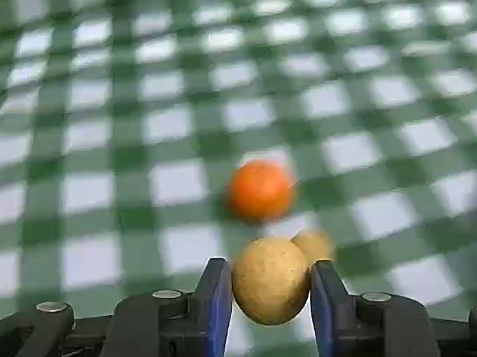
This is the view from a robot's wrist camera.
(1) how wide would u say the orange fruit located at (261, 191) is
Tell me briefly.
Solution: About 1.5 in.
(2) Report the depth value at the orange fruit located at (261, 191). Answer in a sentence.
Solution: I'd estimate 12.4 in.
